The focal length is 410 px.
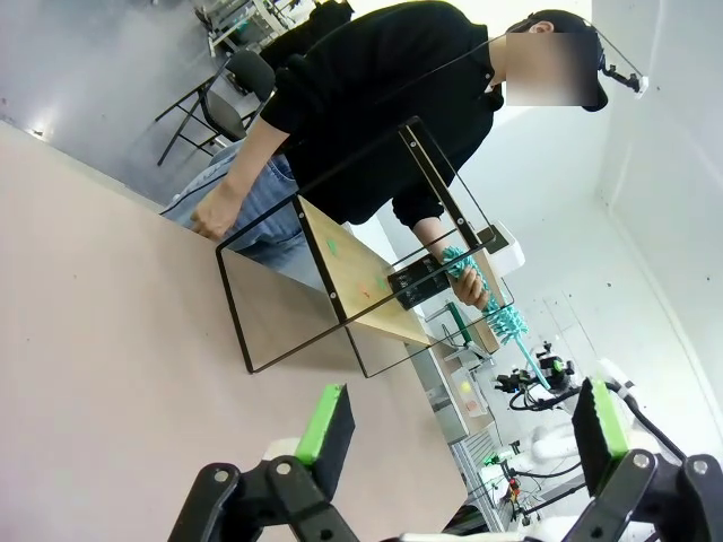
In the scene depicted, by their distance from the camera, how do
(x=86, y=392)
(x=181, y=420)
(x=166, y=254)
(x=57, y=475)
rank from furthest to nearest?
(x=166, y=254) > (x=181, y=420) > (x=86, y=392) > (x=57, y=475)

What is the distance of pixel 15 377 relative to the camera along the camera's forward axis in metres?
0.254

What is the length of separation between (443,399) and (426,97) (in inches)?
42.44

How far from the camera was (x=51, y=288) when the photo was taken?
0.348 m

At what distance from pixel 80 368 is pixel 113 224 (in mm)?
254

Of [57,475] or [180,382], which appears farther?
[180,382]

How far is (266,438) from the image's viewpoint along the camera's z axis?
0.617 metres

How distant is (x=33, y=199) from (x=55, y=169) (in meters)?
0.081

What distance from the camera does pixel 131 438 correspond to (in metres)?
0.358

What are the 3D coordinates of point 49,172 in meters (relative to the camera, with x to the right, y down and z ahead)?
(-0.408, -0.137, 0.412)

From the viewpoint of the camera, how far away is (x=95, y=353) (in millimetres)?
371

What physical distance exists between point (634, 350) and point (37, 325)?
325.9 cm

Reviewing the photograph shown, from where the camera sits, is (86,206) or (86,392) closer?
(86,392)

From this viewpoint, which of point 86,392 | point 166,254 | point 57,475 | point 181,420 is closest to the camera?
point 57,475

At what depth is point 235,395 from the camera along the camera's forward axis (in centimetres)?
60.6

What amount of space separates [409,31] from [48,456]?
80.6 cm

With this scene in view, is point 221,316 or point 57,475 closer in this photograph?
point 57,475

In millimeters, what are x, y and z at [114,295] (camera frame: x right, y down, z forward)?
(-311, 23, 452)

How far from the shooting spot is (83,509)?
0.248 m

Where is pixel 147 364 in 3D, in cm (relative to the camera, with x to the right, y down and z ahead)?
(-26.3, 10.7, 44.9)

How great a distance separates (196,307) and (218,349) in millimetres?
78

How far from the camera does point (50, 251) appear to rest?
36.7 cm

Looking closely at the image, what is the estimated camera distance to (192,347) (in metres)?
0.567
